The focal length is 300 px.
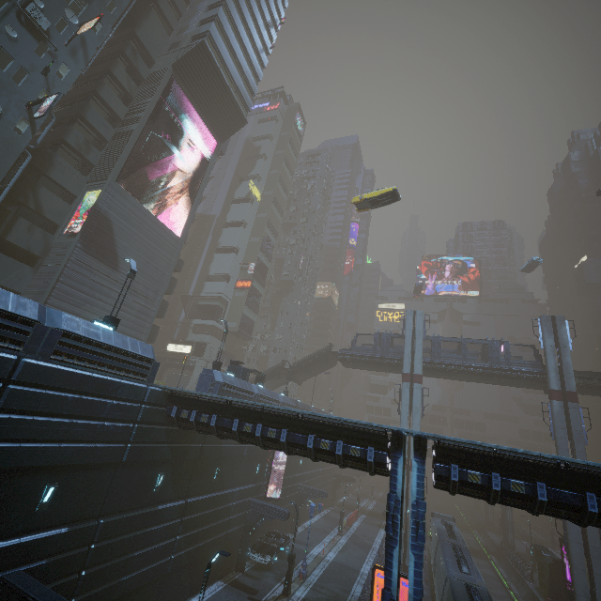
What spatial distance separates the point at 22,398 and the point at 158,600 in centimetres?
1500

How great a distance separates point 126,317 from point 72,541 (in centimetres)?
1758

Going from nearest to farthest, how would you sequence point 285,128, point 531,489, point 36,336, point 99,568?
point 531,489
point 36,336
point 99,568
point 285,128

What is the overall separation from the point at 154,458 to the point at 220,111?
3665cm

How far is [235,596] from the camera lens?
20516mm

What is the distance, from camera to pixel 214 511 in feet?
69.7

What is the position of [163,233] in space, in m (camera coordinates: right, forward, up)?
(-13.78, 30.30, 6.77)

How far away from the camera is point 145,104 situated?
2866cm

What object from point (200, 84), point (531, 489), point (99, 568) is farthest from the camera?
point (200, 84)

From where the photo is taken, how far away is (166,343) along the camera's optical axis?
173ft

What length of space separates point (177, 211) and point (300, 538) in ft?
129

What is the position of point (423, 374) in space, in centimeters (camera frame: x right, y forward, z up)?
(1589, 3866, -948)

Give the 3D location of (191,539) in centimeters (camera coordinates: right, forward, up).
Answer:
(-695, 1909, -1519)

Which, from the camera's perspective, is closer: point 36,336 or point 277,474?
point 36,336

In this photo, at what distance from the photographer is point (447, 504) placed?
262 feet

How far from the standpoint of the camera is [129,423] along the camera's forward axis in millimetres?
14891

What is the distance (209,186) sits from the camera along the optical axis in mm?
67375

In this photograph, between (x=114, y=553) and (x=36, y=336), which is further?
(x=114, y=553)

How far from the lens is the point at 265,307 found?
7412 centimetres

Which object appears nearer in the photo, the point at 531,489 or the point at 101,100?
the point at 531,489

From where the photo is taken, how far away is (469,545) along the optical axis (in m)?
47.2

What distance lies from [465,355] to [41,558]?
37649 millimetres

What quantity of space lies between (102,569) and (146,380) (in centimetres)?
839
